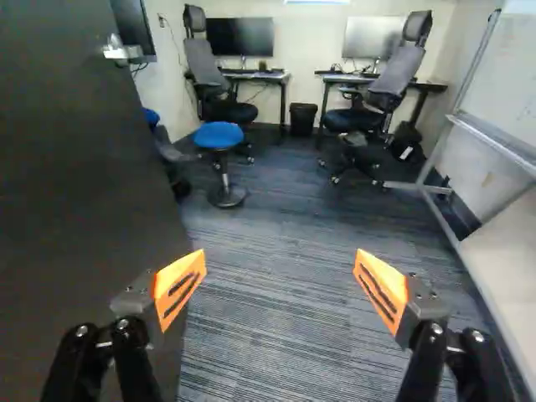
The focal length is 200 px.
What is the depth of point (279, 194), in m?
1.717
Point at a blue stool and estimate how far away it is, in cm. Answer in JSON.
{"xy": [216, 137], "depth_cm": 125.5}
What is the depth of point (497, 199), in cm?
120.7
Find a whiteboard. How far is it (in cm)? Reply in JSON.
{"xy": [499, 98], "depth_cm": 98.0}
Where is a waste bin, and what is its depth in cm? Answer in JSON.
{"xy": [302, 112], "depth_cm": 260.4}
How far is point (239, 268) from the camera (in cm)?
115.0
